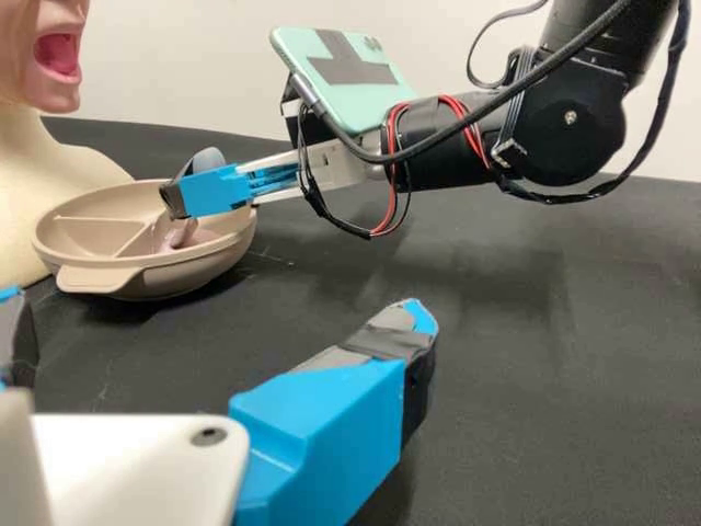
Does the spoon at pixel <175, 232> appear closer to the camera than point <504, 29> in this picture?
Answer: Yep
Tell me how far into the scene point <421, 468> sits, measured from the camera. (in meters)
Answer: 0.258 meters
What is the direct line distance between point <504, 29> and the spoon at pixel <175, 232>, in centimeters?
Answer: 44.8 centimeters
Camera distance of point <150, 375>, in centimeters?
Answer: 31.6 centimeters
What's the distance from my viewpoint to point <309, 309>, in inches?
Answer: 14.8 inches
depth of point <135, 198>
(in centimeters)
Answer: 48.3 centimeters
